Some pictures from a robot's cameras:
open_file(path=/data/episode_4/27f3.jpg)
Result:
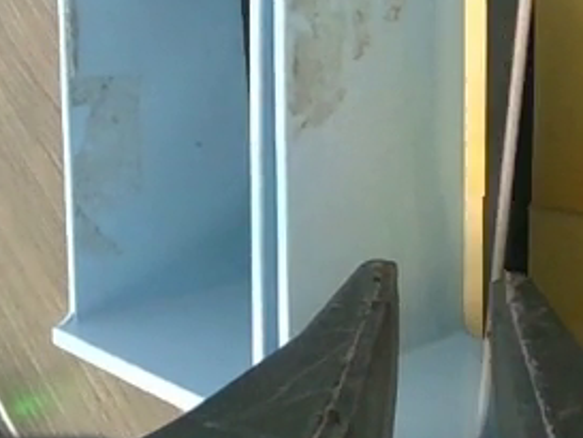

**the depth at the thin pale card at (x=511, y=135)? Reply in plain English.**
Along the camera's viewing axis, the thin pale card at (x=511, y=135) is 18.6 cm out.

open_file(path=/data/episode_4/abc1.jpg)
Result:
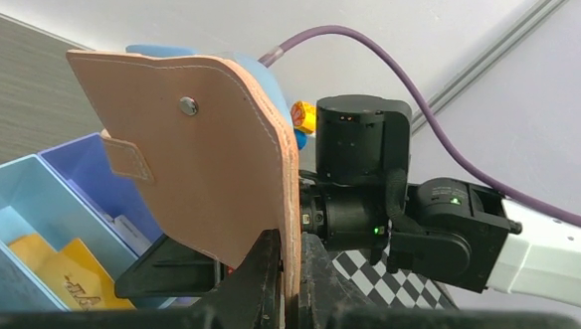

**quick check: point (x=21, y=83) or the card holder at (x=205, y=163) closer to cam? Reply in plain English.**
In the depth comparison of point (x=21, y=83) and the card holder at (x=205, y=163), the closer one is the card holder at (x=205, y=163).

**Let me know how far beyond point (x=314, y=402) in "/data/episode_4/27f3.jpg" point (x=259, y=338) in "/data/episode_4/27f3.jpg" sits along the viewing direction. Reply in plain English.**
Depth-wise, point (x=259, y=338) in "/data/episode_4/27f3.jpg" exceeds point (x=314, y=402) in "/data/episode_4/27f3.jpg" by 8.9 cm.

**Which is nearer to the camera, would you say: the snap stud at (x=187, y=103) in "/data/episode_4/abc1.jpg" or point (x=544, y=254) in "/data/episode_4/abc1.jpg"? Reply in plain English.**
When the snap stud at (x=187, y=103) in "/data/episode_4/abc1.jpg" and point (x=544, y=254) in "/data/episode_4/abc1.jpg" are compared by distance to the camera, the closer is the snap stud at (x=187, y=103) in "/data/episode_4/abc1.jpg".

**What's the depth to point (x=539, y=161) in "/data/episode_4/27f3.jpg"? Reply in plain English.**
Seen from the camera, point (x=539, y=161) in "/data/episode_4/27f3.jpg" lies at a depth of 18.7 cm.

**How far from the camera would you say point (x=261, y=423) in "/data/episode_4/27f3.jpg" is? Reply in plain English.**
The image puts point (x=261, y=423) in "/data/episode_4/27f3.jpg" at a depth of 8.4 cm.

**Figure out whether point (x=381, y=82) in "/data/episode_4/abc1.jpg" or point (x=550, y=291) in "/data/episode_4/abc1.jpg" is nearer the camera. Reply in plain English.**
Of point (x=550, y=291) in "/data/episode_4/abc1.jpg" and point (x=381, y=82) in "/data/episode_4/abc1.jpg", the lower depth value goes to point (x=550, y=291) in "/data/episode_4/abc1.jpg".

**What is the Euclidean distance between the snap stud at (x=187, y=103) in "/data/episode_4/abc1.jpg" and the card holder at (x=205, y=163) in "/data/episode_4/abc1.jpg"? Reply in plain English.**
A straight line from the snap stud at (x=187, y=103) in "/data/episode_4/abc1.jpg" to the card holder at (x=205, y=163) in "/data/episode_4/abc1.jpg" would be 2.4 cm long.

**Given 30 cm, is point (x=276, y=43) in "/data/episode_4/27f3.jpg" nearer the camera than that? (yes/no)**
Yes.

